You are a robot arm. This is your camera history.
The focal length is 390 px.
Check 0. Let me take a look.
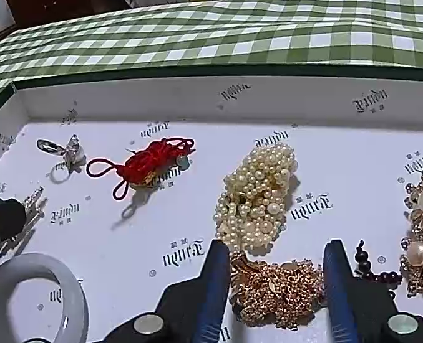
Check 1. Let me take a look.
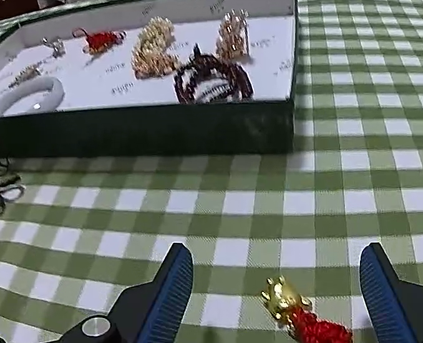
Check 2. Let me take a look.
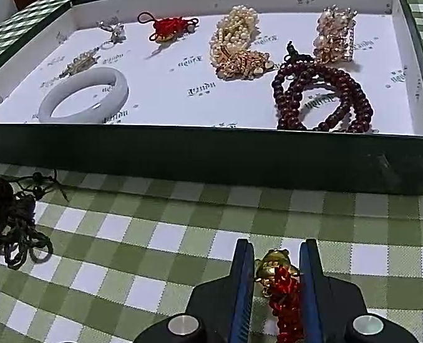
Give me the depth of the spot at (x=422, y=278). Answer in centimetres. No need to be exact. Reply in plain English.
Maybe 13 centimetres.
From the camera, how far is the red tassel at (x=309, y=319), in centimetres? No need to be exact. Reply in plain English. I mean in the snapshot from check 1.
13 centimetres or so.
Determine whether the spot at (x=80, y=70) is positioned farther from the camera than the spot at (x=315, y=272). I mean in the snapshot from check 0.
yes
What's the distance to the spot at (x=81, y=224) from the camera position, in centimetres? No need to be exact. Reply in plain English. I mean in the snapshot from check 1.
19 centimetres from the camera.
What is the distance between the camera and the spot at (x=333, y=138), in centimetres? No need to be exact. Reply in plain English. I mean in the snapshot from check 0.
Around 19 centimetres.
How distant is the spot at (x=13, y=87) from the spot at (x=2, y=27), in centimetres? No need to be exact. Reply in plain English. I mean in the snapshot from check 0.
My estimate is 236 centimetres.
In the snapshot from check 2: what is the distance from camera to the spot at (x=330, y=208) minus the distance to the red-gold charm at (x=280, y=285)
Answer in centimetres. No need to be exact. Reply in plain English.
Just about 4 centimetres.
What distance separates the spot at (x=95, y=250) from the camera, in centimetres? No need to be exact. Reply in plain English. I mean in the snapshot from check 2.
That's 17 centimetres.
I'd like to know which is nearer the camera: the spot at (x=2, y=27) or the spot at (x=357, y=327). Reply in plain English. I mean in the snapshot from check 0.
The spot at (x=357, y=327) sits closer.
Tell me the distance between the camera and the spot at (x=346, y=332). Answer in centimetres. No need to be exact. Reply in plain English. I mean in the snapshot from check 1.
I'd say 12 centimetres.
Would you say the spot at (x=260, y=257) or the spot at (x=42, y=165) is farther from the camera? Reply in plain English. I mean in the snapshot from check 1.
The spot at (x=42, y=165), I'd say.
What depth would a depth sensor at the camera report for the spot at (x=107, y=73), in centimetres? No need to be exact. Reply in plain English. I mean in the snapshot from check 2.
I'd say 27 centimetres.
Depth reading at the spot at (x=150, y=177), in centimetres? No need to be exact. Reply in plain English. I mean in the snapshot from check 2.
Close to 20 centimetres.
